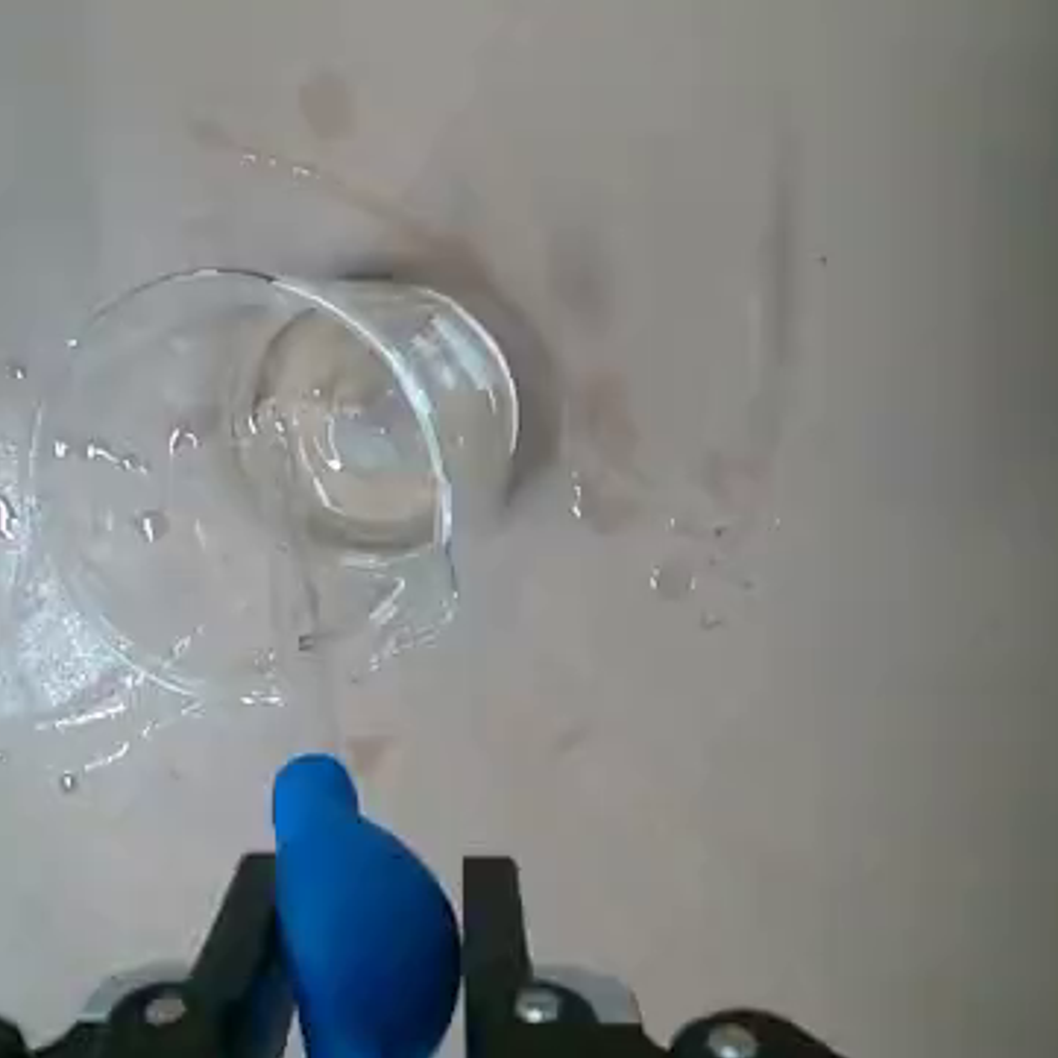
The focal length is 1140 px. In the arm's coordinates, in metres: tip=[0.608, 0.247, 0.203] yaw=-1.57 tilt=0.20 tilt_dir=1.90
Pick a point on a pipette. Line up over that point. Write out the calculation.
Pipette: pixel (364, 942)
Spot straight below the gripper: (381, 909)
Offset right in the picture ≈ 0.003 m
Offset up in the picture ≈ 0.007 m, after correcting for the viewing angle (in raw pixels, the point is below the landing spot)
Picture right, in the arm's axes = (cos(yaw), sin(yaw)) = (cos(-1.57), sin(-1.57)) = (0.001, -1.000)
Picture up, in the arm's axes = (-sin(yaw), cos(yaw)) = (1.000, 0.001)
Move = offset right * picture right + offset up * picture up = 0.003 * (0.001, -1.000) + 0.007 * (1.000, 0.001) = (0.007, -0.003) m
Target = tip + move = (0.608, 0.247) + (0.007, -0.003) = (0.615, 0.244) m
Distance to move = sqrt(0.007^2 + (-0.003)^2) = 0.008 m
Lined up already (within 0.02 m)? 0.008 < 0.02, so yes
